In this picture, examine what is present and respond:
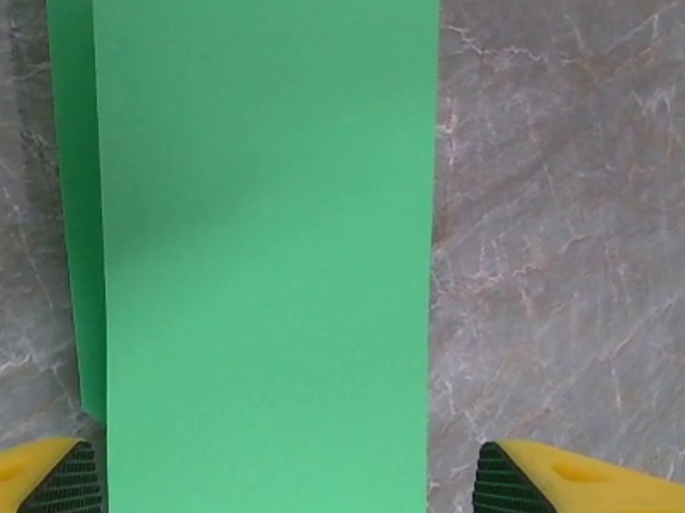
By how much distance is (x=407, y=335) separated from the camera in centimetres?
17.6

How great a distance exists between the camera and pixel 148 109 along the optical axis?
0.111 metres

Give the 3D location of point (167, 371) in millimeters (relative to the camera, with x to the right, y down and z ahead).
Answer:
(-33, 22, 125)

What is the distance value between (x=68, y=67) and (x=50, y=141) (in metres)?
0.014

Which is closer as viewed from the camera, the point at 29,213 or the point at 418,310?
the point at 29,213

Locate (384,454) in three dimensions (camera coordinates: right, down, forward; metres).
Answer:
(0.011, 0.051, 0.178)

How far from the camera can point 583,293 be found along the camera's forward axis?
0.256 m

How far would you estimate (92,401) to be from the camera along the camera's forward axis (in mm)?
132

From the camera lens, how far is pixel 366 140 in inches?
5.98

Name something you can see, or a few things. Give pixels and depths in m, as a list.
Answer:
- paper (260, 289): 0.137 m

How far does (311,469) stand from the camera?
0.520ft

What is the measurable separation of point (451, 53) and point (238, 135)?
3.42 inches

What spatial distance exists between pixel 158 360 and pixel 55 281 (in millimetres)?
25

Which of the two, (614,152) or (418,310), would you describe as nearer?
(418,310)

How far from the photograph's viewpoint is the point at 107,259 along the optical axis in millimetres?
111

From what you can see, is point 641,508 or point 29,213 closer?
point 641,508

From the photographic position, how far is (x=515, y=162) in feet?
0.709
